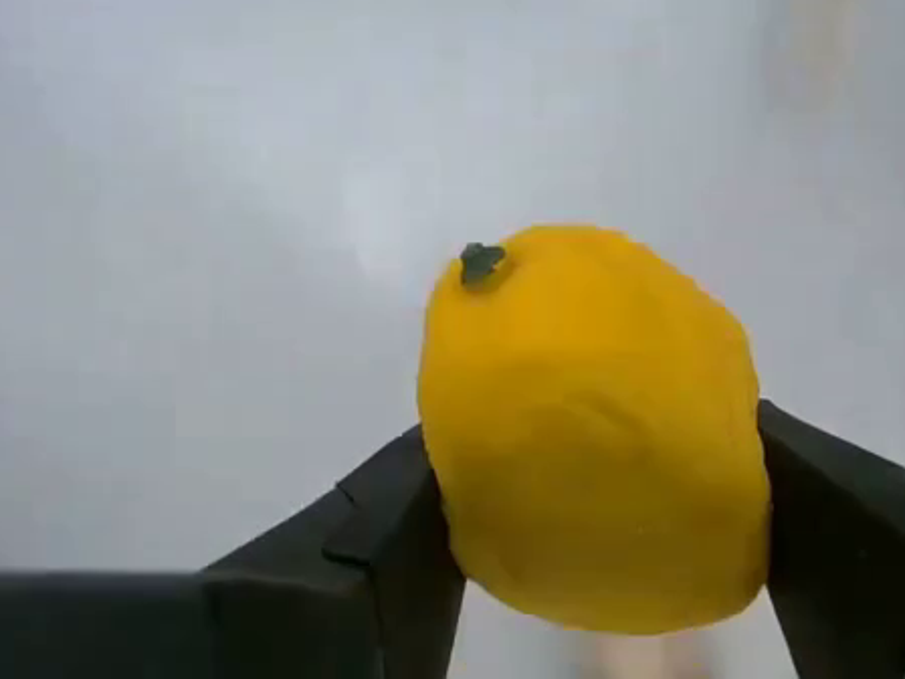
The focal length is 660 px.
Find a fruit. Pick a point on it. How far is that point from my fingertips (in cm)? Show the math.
Where the fingertips would meet: pixel (597, 436), depth ≈ 11.0 cm
Fruit: pixel (592, 393), depth ≈ 6.9 cm
Ahead = object depth - fingertip depth = 6.9 - 11.0 = -4.1 cm
Right of the fingertips ≈ -0.4 cm
Down from the fingertips ≈ -1.2 cm
Straight-line distance = √(ahead² + right² + down²) = √((-4.1)² + (-0.4)² + (-1.2)²) = 4.3 cm
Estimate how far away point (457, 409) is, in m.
0.073
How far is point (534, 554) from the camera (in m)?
0.078
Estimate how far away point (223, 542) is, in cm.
24.1
